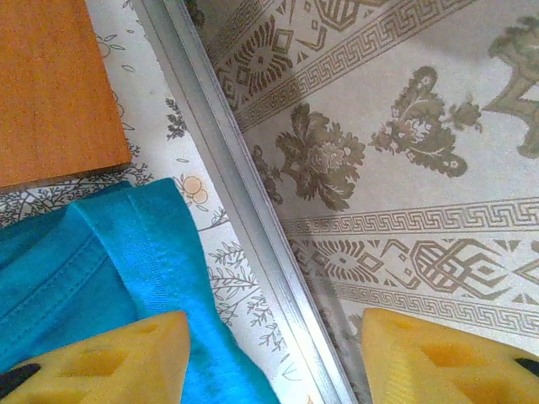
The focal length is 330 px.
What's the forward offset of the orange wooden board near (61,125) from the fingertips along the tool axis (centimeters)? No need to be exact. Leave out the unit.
7
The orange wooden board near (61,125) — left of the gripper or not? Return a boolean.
True
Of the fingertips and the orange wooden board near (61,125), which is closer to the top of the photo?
The orange wooden board near (61,125)
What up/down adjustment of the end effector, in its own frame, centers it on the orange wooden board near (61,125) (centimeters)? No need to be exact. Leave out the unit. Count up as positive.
4
